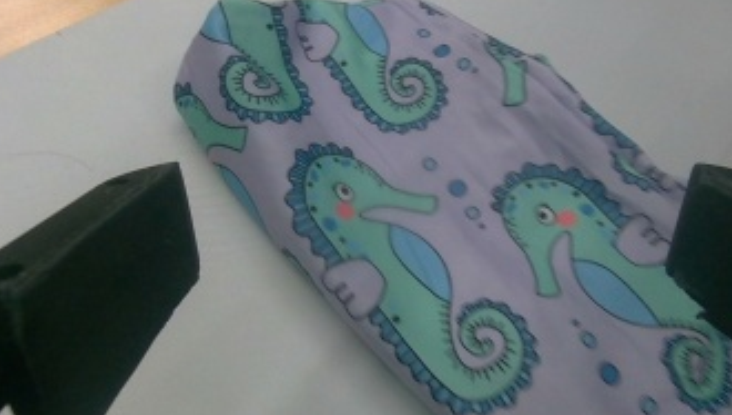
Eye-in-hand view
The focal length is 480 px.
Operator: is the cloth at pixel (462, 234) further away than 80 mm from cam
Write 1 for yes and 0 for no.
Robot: 1
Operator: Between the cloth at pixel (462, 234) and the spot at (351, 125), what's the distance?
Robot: It's about 71 mm.
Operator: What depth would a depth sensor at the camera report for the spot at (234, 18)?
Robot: The camera is 213 mm from the spot at (234, 18).
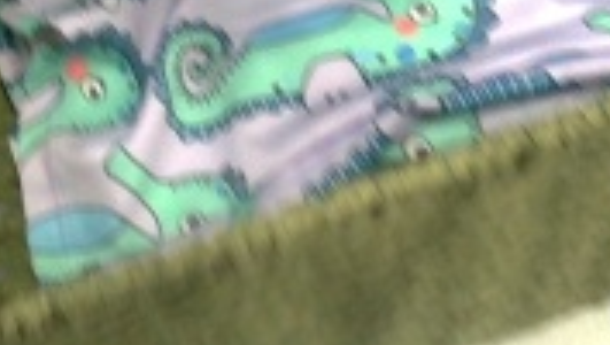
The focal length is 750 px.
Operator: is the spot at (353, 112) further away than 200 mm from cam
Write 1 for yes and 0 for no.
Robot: 1
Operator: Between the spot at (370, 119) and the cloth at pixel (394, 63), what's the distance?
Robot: It's about 30 mm.
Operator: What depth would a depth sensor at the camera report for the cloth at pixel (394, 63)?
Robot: The camera is 256 mm from the cloth at pixel (394, 63).
